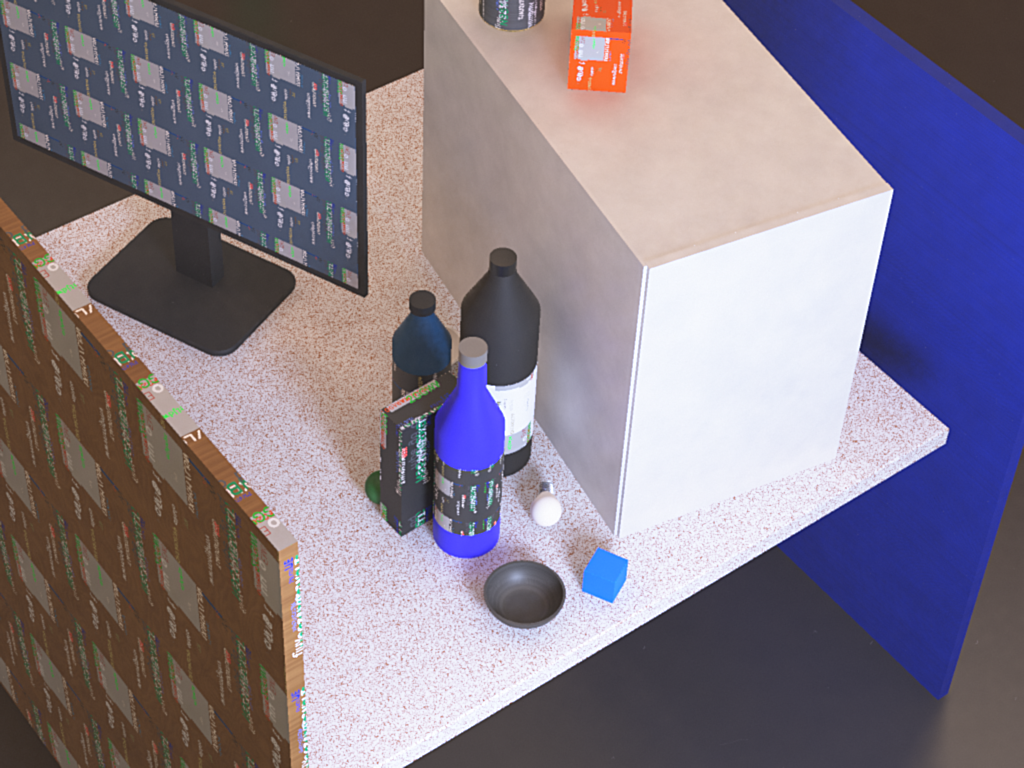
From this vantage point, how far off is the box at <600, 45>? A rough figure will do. ~2.4 m
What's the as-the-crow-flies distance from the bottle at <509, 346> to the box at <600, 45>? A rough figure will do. ~0.3 m
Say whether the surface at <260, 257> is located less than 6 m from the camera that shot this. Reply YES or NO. YES
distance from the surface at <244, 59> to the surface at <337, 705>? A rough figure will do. ~0.7 m
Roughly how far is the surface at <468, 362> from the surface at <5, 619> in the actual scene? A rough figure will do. ~1.0 m
